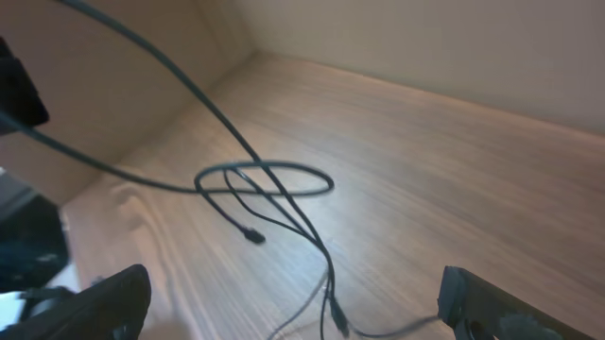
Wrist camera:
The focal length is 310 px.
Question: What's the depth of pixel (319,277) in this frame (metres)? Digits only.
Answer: 0.475

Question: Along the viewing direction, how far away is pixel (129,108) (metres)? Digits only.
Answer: 0.892

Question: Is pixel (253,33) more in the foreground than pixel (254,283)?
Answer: No

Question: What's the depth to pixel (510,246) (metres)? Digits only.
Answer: 0.405

